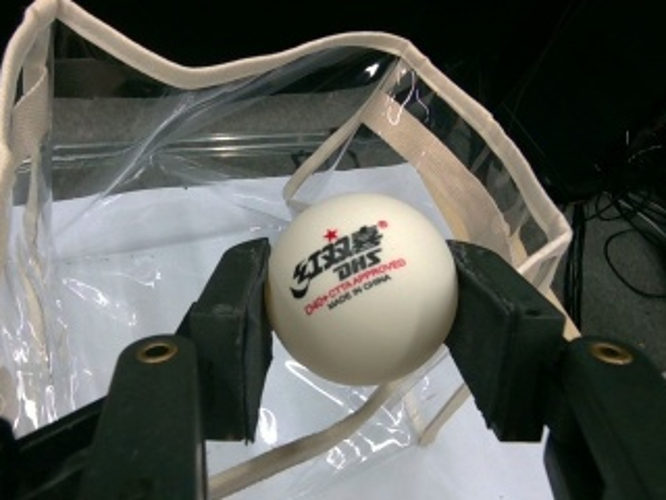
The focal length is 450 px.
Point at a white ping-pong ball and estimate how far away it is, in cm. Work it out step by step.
Pixel: (361, 286)
Endpoints: (362, 194), (362, 384)
Apparent size = 384 - 194 = 190 px
True size ≈ 3.8 cm
Distance = focal length × true size / apparent size = 450 × 3.8 / 190 = 9.0 cm
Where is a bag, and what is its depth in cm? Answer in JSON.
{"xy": [144, 161], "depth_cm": 29.4}
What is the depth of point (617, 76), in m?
1.273
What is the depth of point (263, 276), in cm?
9.5
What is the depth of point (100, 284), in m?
0.341
